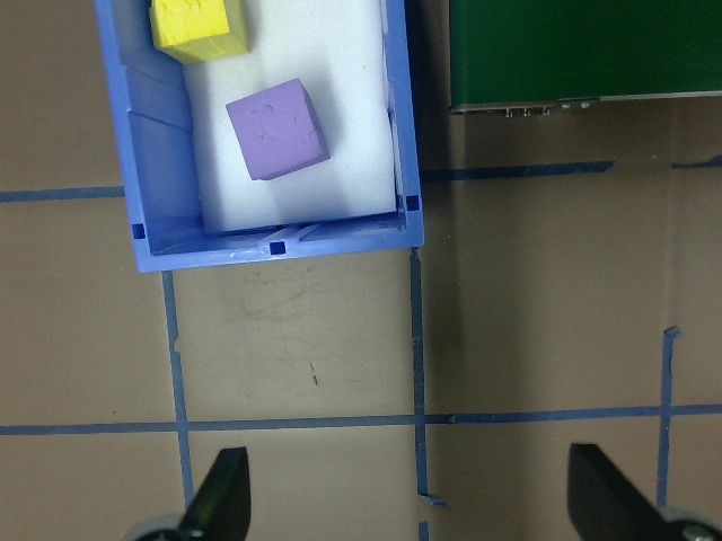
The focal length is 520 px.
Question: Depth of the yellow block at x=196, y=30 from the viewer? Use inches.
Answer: About 15.3 in

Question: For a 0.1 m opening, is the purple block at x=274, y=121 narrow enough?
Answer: Yes

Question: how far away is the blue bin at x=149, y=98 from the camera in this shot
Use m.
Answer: About 0.375 m

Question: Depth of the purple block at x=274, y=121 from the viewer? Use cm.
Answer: About 40.4 cm

